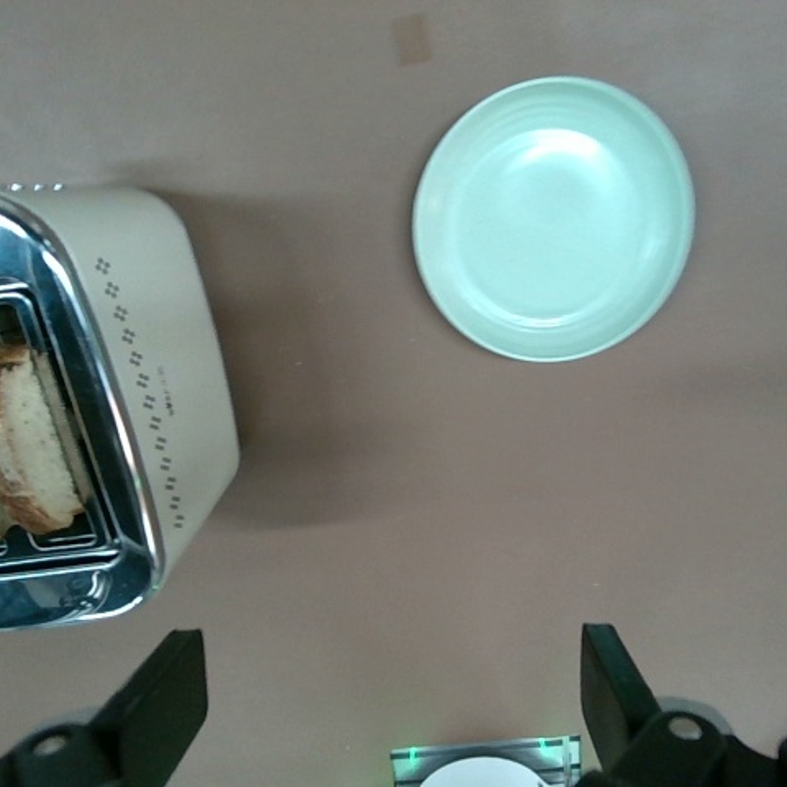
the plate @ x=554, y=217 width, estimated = 20.3 centimetres
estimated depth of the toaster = 32.0 centimetres
